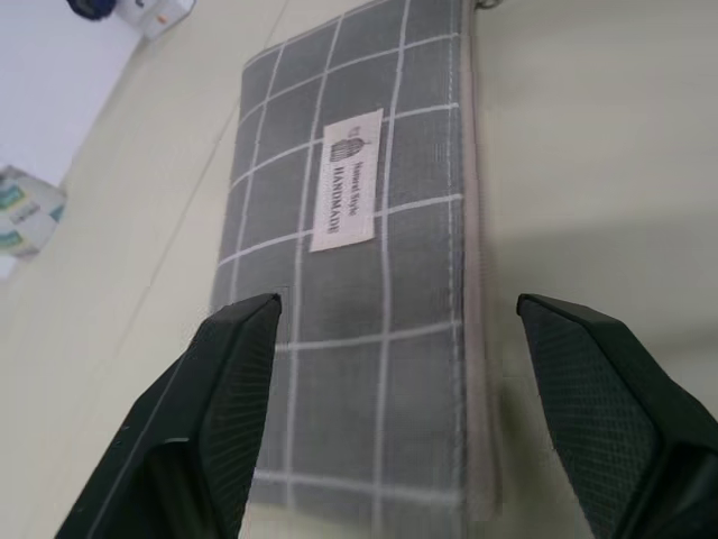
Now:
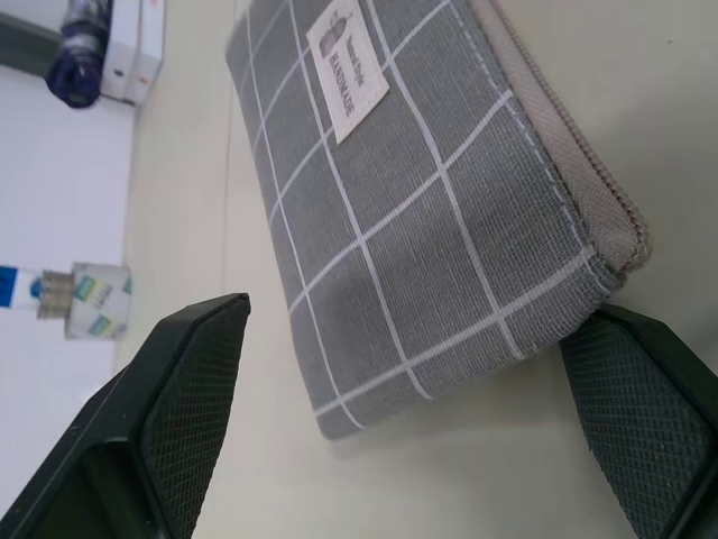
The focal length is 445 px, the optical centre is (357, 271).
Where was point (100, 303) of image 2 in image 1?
[19, 219]
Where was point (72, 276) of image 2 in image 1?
[1, 179]
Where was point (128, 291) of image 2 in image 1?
[56, 218]
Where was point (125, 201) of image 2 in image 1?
[91, 123]
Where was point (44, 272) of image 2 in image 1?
out of view
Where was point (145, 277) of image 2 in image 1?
[78, 216]
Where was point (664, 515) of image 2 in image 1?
on the gripper
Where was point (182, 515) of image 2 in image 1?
on the gripper
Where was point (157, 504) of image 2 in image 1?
on the gripper
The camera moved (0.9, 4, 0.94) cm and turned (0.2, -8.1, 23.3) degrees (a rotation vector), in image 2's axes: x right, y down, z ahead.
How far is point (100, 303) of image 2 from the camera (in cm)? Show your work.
In image 1: (19, 219)
Lens distortion: small
With the camera's turn undone = (19, 219) rotated by (-0.2, 8.1, -23.3) degrees = (114, 339)
Disparity in y = 339 - 303 = 36 px
Pixels from centre = 339 - 271 = 68 px
Depth = (focal length * move down - pixels from centre * move ahead) / disparity = (445 * 4 - 68 * 0.94) / 36 = (1780 - 63.92) / 36 = 1716.08 / 36 = 47.7 cm
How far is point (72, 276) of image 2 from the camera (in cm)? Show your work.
In image 1: (1, 179)
Lens distortion: small
With the camera's turn undone = (1, 179) rotated by (-0.2, 8.1, -23.3) degrees = (87, 312)
Disparity in y = 312 - 276 = 36 px
Pixels from centre = 312 - 271 = 41 px
Depth = (focal length * move down - pixels from centre * move ahead) / disparity = (445 * 4 - 41 * 0.94) / 36 = (1780 - 38.54) / 36 = 1741.46 / 36 = 48.4 cm
